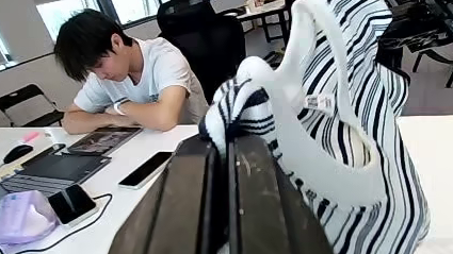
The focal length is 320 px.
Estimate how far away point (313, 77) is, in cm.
14.3
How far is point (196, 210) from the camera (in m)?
0.064
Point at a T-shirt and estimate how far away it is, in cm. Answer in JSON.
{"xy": [165, 66], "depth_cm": 111.5}
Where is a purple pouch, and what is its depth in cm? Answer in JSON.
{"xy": [26, 220], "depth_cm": 66.6}
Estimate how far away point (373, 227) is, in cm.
14.4
